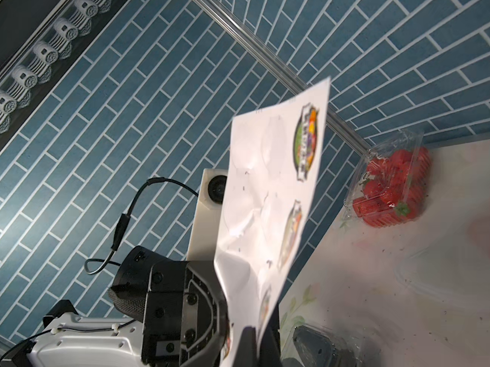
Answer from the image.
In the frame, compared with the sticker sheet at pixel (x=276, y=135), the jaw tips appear lower.
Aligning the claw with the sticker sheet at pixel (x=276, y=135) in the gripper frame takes 0.9 cm right and 6.2 cm up.
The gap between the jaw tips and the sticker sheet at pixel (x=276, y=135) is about 7.2 cm.
